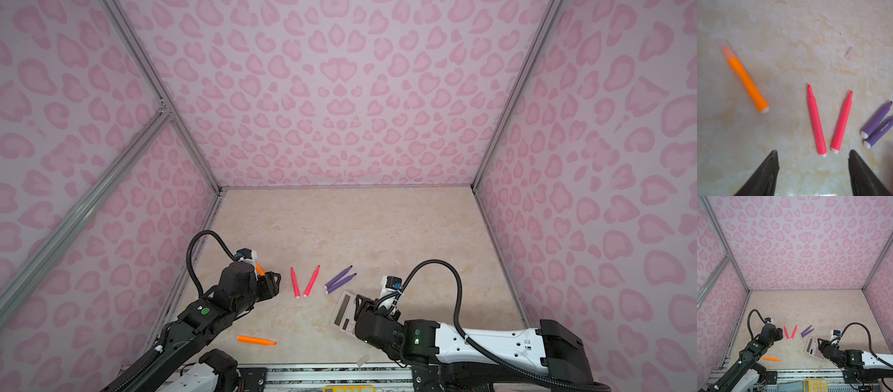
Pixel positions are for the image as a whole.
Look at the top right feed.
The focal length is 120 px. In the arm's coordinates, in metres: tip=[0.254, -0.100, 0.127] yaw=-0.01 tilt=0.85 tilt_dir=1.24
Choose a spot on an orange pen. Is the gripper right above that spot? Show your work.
Orange pen: pixel (747, 84)
Going straight down, the gripper lands at: (786, 144)
Offset right in the picture ≈ -0.070 m
Offset up in the picture ≈ 0.085 m
Picture right, in the arm's axes = (cos(yaw), sin(yaw)) = (cos(-0.01), sin(-0.01)) = (1.000, -0.010)
Picture up, in the arm's axes = (-sin(yaw), cos(yaw)) = (0.010, 1.000)
Move = offset right × picture right + offset up × picture up = -0.070 × (1.000, -0.010) + 0.085 × (0.010, 1.000) = (-0.069, 0.086) m
Target = tip + move = (0.254, -0.100) + (-0.069, 0.086) = (0.185, -0.014) m
Distance to move = √((-0.069)² + 0.086²) = 0.110 m
Lined up (within 0.02 m)? 0.110 ≥ 0.02, so no
